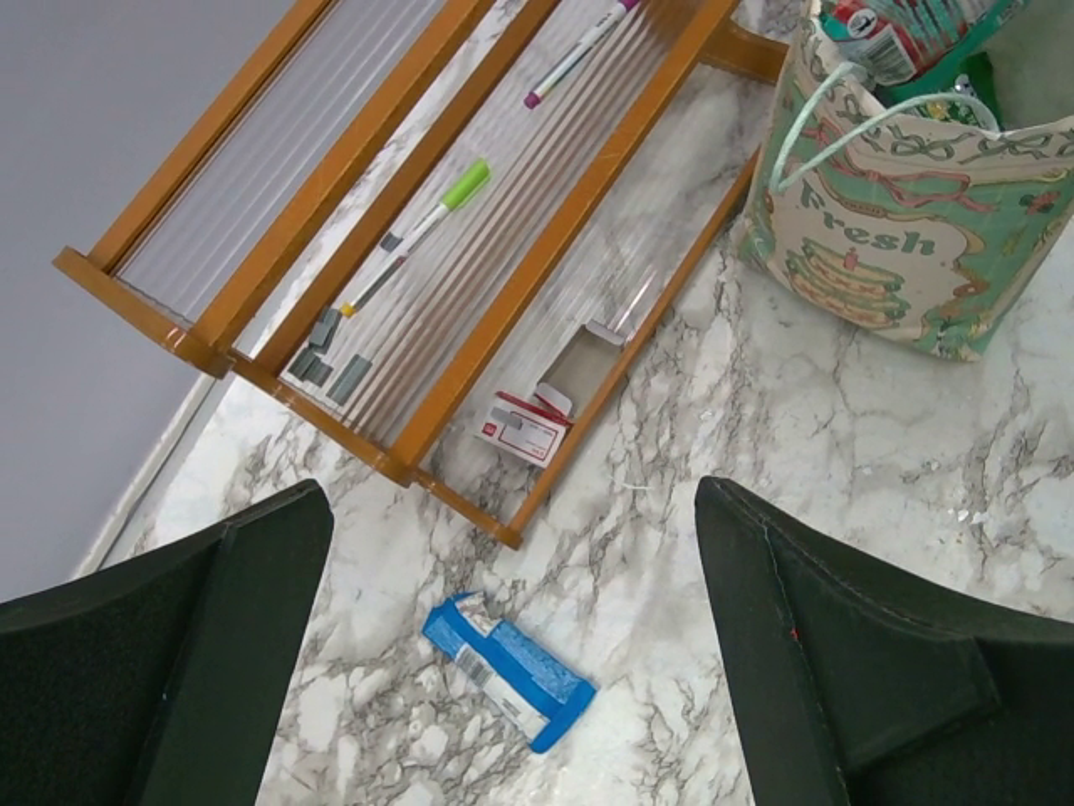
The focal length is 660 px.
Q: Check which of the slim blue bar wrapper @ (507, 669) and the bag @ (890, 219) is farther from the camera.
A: slim blue bar wrapper
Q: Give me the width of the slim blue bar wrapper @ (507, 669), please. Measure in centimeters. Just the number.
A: 5.2
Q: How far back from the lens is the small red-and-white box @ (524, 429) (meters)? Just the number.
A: 0.529
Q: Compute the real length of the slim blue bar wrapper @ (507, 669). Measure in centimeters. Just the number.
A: 13.0
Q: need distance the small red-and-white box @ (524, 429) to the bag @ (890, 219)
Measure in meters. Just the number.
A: 0.293
